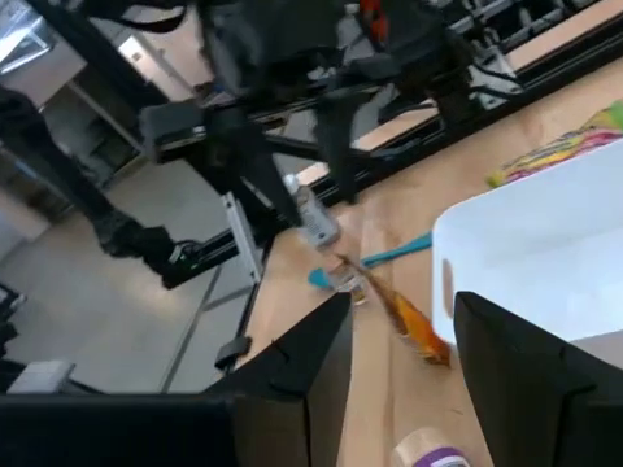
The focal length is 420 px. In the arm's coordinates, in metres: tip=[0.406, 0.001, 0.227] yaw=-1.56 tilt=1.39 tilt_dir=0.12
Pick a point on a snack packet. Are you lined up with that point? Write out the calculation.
Snack packet: pixel (611, 123)
Going straight down, the gripper lands: below the picture
Offset right in the picture ≈ 0.166 m
Offset up in the picture ≈ 0.309 m
Picture right, in the arm's axes = (cos(yaw), sin(yaw)) = (cos(-1.56), sin(-1.56)) = (0.011, -1.000)
Picture up, in the arm's axes = (-sin(yaw), cos(yaw)) = (1.000, 0.011)
Move = offset right × picture right + offset up × picture up = 0.166 × (0.011, -1.000) + 0.309 × (1.000, 0.011) = (0.311, -0.163) m
New position = tip + move = (0.406, 0.001) + (0.311, -0.163) = (0.717, -0.162) m
Distance to move = √(0.311² + (-0.163)²) = 0.351 m
Lined up (within 0.02 m)? 0.351 ≥ 0.02, so no
